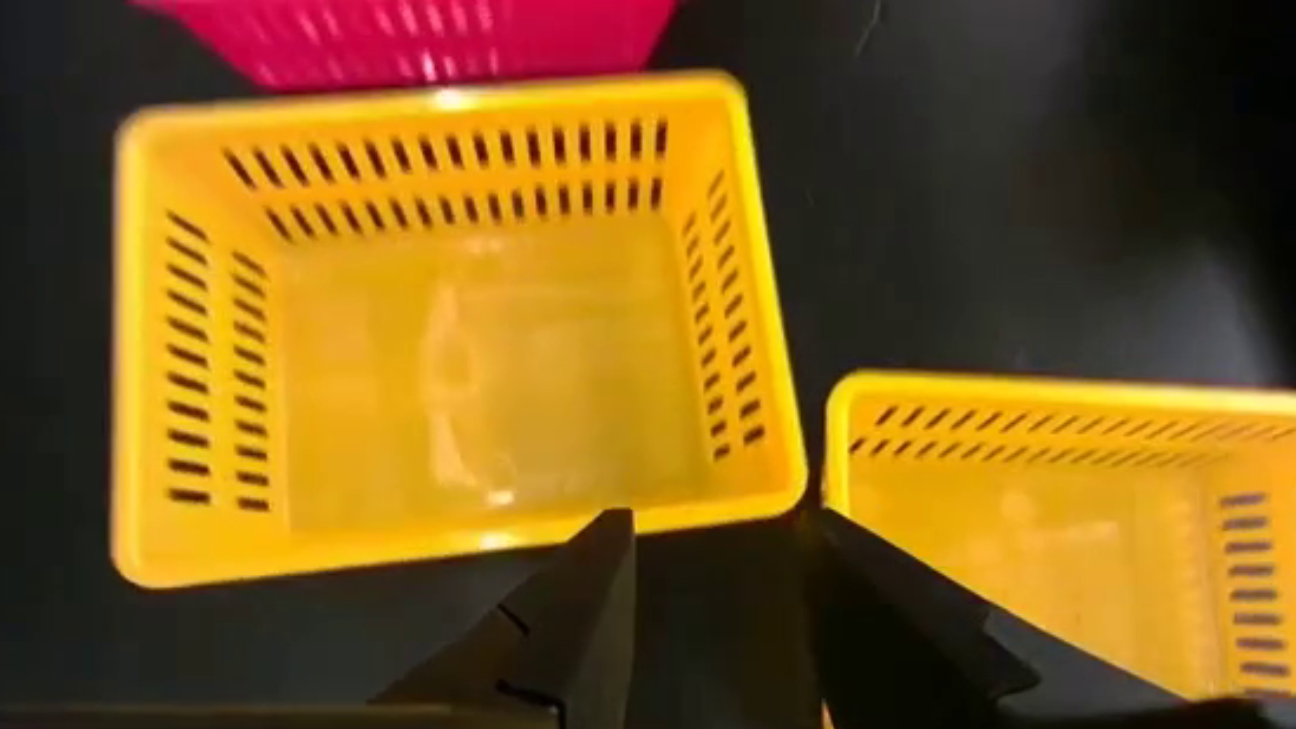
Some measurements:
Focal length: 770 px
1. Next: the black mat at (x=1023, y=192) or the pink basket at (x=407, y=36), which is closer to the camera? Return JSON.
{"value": "pink basket"}
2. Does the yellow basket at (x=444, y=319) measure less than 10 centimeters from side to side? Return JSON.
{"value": false}
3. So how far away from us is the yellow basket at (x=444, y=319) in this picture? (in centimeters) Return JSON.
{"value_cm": 23.6}
